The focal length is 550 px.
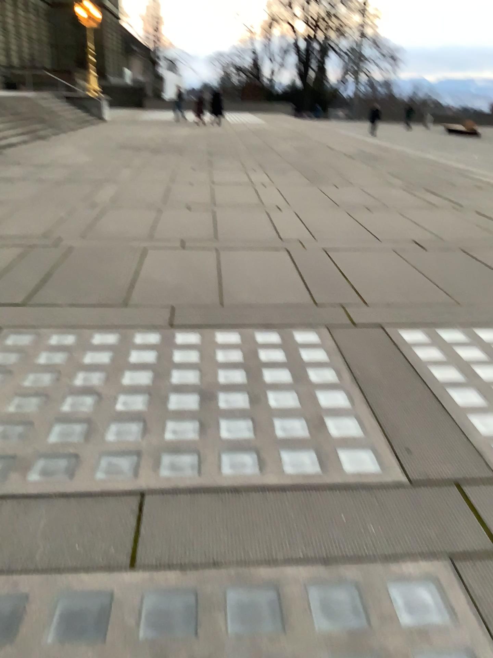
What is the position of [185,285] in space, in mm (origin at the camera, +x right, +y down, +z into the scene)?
(-497, -299, 4496)

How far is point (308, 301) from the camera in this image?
168 inches

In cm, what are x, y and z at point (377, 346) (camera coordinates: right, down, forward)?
(85, 16, 353)

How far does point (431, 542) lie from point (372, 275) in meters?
3.10

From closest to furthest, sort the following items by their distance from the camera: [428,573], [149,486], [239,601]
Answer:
[239,601] < [428,573] < [149,486]

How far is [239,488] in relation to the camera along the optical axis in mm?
2207

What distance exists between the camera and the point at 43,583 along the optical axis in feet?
5.81

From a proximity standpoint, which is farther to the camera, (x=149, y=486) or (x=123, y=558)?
(x=149, y=486)

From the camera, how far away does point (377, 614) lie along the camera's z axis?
172cm

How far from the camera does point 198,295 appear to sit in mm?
4293

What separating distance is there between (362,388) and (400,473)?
2.36 feet

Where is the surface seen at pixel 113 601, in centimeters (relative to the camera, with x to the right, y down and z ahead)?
(-42, 88, 173)

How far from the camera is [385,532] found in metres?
2.04

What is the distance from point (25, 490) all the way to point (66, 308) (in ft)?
6.50

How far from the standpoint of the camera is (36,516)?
81.4 inches

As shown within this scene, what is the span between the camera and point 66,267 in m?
4.80

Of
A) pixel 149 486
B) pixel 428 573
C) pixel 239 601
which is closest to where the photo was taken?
pixel 239 601

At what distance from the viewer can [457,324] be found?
3.91 meters

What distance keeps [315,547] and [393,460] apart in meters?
0.65

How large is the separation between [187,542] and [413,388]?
1.63 m

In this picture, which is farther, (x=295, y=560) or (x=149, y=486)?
(x=149, y=486)

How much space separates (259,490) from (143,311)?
207cm

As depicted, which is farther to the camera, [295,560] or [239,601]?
[295,560]
